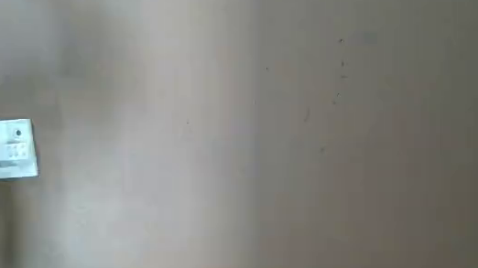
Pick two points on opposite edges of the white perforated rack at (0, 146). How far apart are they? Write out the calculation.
Real size: about 9.9 cm
Edge pixels: (2, 121), (2, 177)
Apparent size = 177 - 121 = 56 px
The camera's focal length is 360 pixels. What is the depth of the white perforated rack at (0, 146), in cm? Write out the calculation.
Depth = focal length * real size / apparent size = 360 * 9.9 / 56 = 63.6 cm
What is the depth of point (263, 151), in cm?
59.1
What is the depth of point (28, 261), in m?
0.645
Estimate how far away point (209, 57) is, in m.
0.580
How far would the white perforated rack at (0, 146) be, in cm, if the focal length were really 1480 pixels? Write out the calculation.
Depth = focal length * real size / apparent size = 1480 * 9.9 / 56 = 261.6 cm
